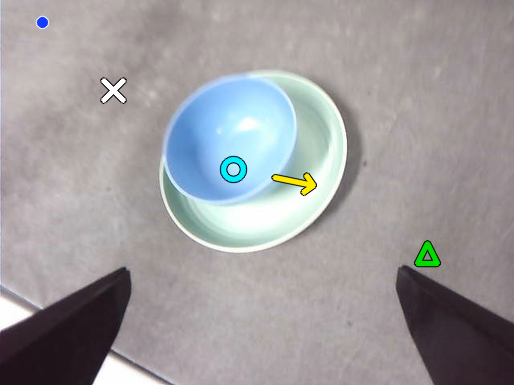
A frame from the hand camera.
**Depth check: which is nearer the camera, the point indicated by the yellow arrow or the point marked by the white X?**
the point indicated by the yellow arrow

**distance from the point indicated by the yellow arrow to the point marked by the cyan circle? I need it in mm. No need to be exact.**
89 mm

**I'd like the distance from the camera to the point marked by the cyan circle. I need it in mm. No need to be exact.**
390 mm

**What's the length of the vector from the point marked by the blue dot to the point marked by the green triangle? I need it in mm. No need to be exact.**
690 mm

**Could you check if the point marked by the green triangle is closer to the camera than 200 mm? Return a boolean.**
false

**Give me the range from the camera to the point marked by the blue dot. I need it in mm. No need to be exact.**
616 mm

